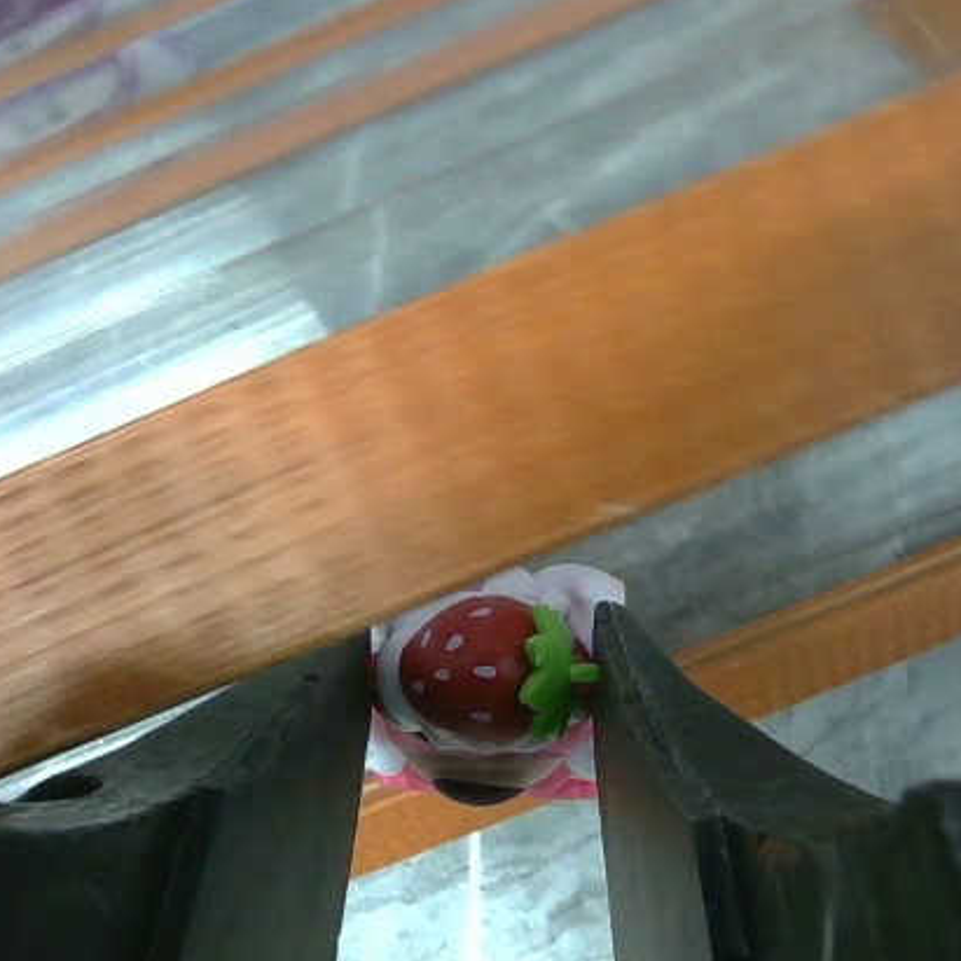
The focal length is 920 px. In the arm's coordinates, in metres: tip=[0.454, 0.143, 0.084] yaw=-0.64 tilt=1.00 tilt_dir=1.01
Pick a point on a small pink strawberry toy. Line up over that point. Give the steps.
Small pink strawberry toy: pixel (482, 674)
Where the gripper would land: (481, 625)
Error right in the image ~ 0.003 m
Error up in the image ~ -0.006 m
Image right, in the arm's axes = (cos(yaw), sin(yaw)) = (cos(-0.64), sin(-0.64)) = (0.802, -0.597)
Image up, in the arm's axes = (-sin(yaw), cos(yaw)) = (0.597, 0.802)
Move = error right * image right + error up * image up = 0.003 * (0.802, -0.597) + (-0.006) * (0.597, 0.802) = (-0.001, -0.007) m
New position = tip + move = (0.454, 0.143) + (-0.001, -0.007) = (0.453, 0.136) m
Length of the move = sqrt((-0.001)**2 + (-0.007)**2) = 0.007 m
Already lined up (within 0.02 m)? 0.007 < 0.02, so yes
